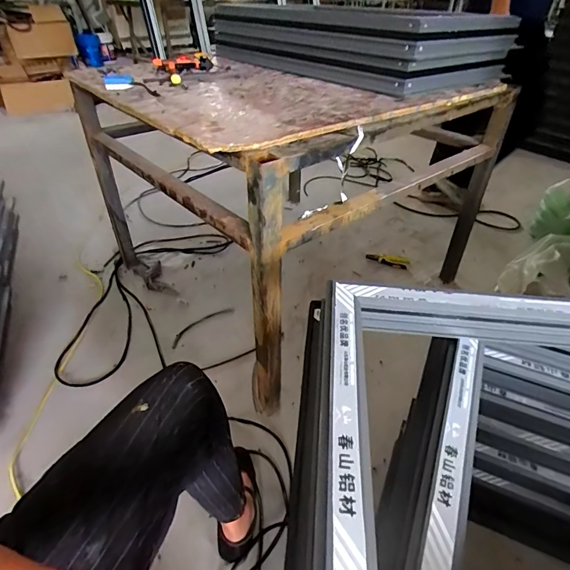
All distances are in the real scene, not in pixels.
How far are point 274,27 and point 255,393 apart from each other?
1128 mm

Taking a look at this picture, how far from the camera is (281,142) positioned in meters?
0.71

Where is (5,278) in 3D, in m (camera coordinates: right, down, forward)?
(-0.914, -0.022, 1.270)

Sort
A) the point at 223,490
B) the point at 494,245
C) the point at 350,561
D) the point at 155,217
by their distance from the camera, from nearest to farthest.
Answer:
the point at 350,561
the point at 223,490
the point at 494,245
the point at 155,217

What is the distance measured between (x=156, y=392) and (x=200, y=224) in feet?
4.59

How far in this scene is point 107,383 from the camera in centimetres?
117.5

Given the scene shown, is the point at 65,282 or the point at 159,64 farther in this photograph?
the point at 65,282

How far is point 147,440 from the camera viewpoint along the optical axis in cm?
49.1

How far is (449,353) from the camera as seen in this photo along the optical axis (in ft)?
1.92

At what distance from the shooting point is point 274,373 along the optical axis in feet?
3.16

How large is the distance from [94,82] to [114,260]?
2.355 feet

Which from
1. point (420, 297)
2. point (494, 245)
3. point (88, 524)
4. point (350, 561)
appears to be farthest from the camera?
point (494, 245)

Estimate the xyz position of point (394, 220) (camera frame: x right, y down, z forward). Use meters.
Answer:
(0.564, -0.334, 2.001)

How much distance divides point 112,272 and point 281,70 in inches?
38.33

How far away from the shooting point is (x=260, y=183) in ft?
2.20

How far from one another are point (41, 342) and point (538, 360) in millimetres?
1363

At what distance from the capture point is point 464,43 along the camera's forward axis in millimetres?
983

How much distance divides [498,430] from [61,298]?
147.5 cm

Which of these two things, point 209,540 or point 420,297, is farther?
point 209,540

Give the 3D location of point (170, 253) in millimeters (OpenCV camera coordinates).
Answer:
(-492, -135, 1676)

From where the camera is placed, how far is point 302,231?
808mm

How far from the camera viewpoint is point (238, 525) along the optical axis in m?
0.78
